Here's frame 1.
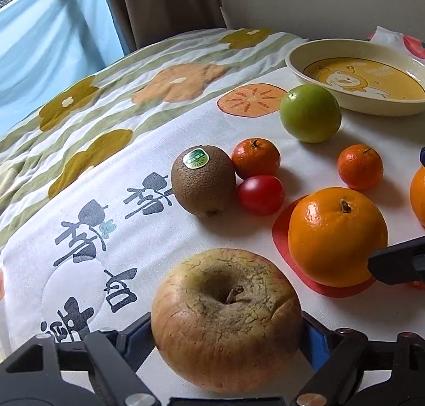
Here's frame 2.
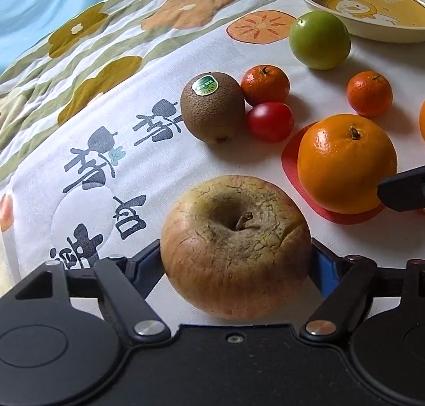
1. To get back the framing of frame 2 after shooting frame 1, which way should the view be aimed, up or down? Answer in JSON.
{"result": "down"}
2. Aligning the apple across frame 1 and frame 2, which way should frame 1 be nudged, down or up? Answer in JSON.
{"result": "up"}
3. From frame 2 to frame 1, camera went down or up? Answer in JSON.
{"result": "up"}
